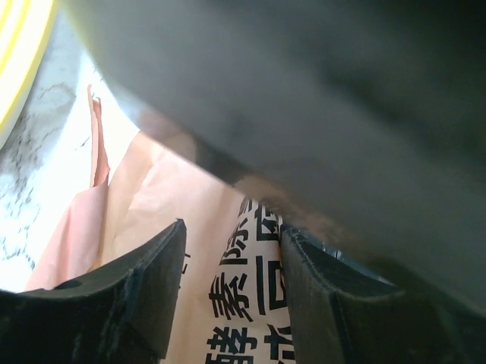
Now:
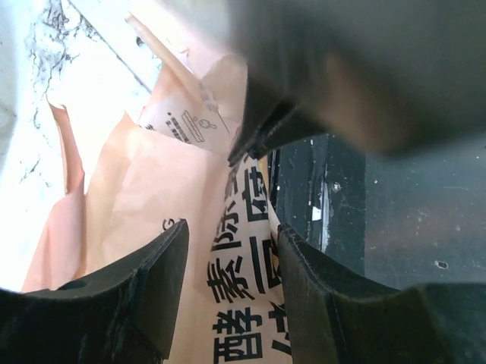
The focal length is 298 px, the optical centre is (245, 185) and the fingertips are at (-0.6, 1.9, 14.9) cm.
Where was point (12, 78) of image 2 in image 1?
[76, 64]
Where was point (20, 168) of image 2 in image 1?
[72, 144]
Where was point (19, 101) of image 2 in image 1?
[78, 85]
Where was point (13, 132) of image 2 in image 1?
[70, 110]
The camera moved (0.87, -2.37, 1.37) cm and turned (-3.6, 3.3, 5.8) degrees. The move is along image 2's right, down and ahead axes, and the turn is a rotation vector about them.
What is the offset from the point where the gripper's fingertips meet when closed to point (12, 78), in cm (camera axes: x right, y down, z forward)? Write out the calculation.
In image 1: (76, 64)
Lens distortion: small
Corrected for the turn = (76, 64) rotated by (3.6, -3.3, -5.8) degrees = (34, 57)
Shift in x = 34 − 12 = 22 px
Pixels from centre = 34 − 245 = -211 px
Depth = (focal length × move right − pixels from centre × move ahead) / shift = (298 × 0.87 − (-211) × 1.37) / 22 = (259.26 − (-289.07)) / 22 = 548.33 / 22 = 24.9 cm
Right of the camera ≈ -19.7 cm
Down from the camera ≈ -9.1 cm
Offset = (right, down, depth) − fingertips = (-19.7, -9.1, 24.9) − (-0.6, 1.9, 14.9) = (-19.1, -11.0, 10.0) cm
Would the fingertips close on that exact spot? no
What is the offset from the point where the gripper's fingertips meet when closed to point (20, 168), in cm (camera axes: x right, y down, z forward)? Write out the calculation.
In image 1: (72, 144)
Lens distortion: small
Corrected for the turn = (72, 144) rotated by (3.6, -3.3, -5.8) degrees = (42, 142)
Shift in y = 142 − 168 = -26 px
Pixels from centre = 142 − 185 = -43 px
Depth = (focal length × move down − pixels from centre × move ahead) / shift = (298 × (-2.37) − (-43) × 1.37) / (-26) = (-706.26 − (-58.91)) / (-26) = -647.35 / (-26) = 24.9 cm
Right of the camera ≈ -19.0 cm
Down from the camera ≈ -1.4 cm
Offset = (right, down, depth) − fingertips = (-19.0, -1.4, 24.9) − (-0.6, 1.9, 14.9) = (-18.4, -3.3, 10.0) cm
Would the fingertips close on that exact spot? no
